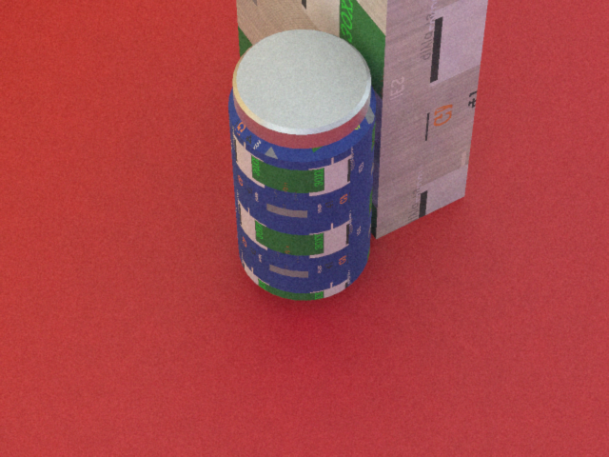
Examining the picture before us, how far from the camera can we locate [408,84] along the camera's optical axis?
84.1cm

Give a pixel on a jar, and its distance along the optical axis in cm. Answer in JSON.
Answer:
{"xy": [303, 163], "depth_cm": 80.9}

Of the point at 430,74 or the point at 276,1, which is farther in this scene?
the point at 276,1

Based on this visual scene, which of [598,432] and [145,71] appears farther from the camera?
[145,71]

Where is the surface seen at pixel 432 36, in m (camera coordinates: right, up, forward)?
(0.065, 0.097, 0.821)

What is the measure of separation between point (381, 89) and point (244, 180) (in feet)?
0.28

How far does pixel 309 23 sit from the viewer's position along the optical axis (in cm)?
88.7

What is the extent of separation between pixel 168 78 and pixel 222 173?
0.08 meters

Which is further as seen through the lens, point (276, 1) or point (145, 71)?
point (145, 71)

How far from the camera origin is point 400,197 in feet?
3.02

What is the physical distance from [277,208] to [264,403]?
0.11m

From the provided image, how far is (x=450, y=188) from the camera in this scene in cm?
94.4

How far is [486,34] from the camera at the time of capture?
1.03 meters

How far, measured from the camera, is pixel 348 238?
2.877ft

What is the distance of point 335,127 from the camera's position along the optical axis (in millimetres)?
797

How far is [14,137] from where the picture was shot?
98.8 centimetres

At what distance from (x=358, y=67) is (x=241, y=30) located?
19.7 centimetres

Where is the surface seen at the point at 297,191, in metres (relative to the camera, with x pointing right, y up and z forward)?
(-0.004, 0.019, 0.828)
